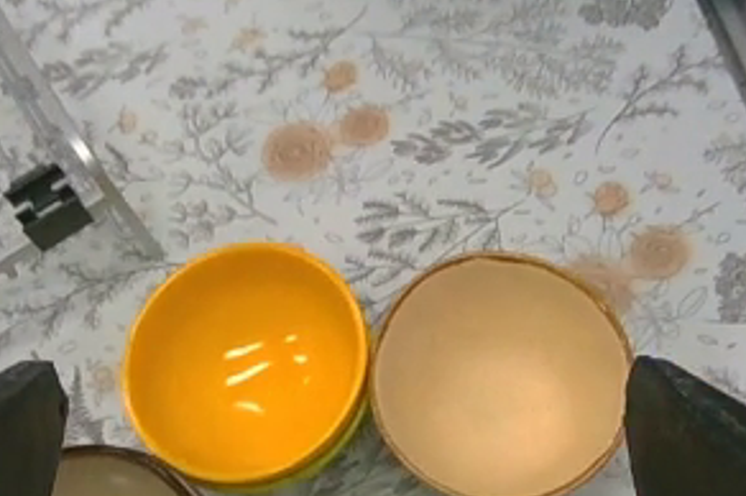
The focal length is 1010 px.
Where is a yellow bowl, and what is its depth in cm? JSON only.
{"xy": [243, 364], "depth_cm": 47.3}
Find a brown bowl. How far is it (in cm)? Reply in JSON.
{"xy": [499, 359], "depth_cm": 45.3}
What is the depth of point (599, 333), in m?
0.433
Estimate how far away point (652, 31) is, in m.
0.570
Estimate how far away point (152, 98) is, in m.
0.600
